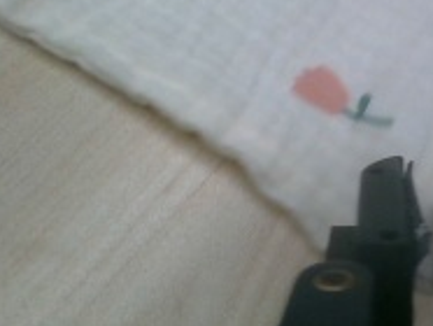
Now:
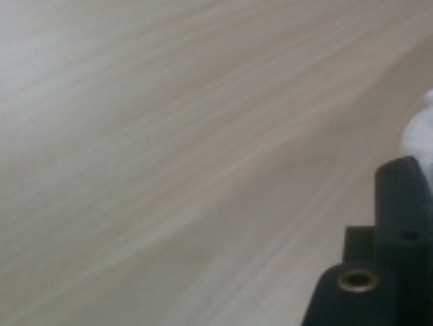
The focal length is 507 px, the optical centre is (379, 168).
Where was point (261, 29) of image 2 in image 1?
out of view
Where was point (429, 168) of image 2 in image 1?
moved
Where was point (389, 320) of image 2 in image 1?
on the gripper
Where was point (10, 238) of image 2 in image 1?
out of view
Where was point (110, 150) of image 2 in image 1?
out of view
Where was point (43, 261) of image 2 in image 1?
out of view
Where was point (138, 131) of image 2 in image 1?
out of view
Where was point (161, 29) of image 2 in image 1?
out of view
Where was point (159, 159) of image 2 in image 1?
out of view
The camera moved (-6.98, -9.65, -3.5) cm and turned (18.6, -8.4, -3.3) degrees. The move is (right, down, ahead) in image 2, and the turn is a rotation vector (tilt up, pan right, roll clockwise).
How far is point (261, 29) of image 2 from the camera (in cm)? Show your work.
Match in image 1: out of view, so can't triangulate
Depth: about 31.3 cm
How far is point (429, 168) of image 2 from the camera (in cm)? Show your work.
Match in image 1: it moved, so can't triangulate
Depth: about 13.0 cm
